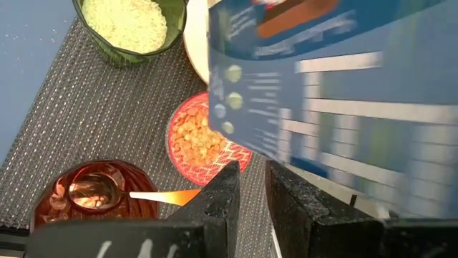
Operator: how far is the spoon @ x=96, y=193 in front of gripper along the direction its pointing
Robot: Roughly 4.1in.
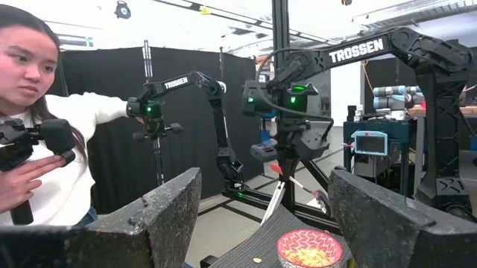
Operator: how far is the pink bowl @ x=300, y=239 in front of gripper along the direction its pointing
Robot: Roughly 11.6in.
